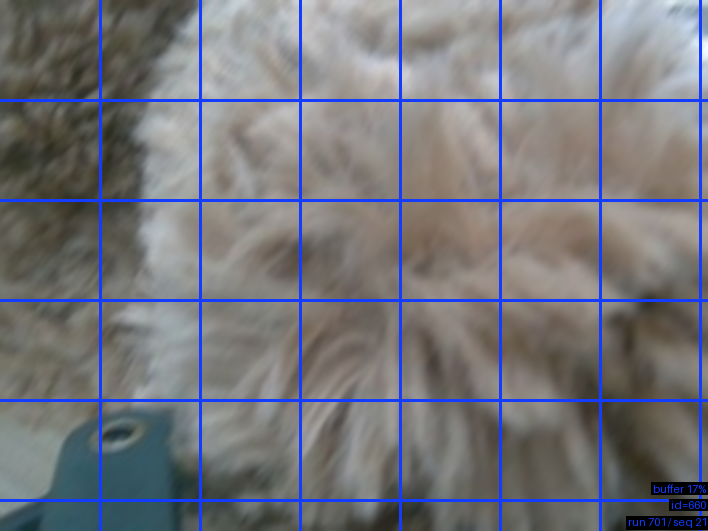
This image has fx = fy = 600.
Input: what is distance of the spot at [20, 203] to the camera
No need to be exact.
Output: approx. 12 cm
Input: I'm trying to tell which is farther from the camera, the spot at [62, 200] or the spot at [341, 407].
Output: the spot at [62, 200]
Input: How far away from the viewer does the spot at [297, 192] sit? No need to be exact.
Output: approx. 7 cm
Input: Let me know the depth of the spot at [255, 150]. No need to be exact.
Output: approx. 8 cm
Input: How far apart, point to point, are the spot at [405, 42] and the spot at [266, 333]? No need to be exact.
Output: approx. 4 cm
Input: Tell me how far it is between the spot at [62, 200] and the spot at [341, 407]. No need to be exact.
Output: approx. 8 cm
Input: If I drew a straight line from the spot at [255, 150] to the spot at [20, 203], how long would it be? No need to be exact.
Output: approx. 6 cm
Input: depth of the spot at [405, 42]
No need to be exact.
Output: approx. 8 cm
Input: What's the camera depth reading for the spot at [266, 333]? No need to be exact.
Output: approx. 7 cm
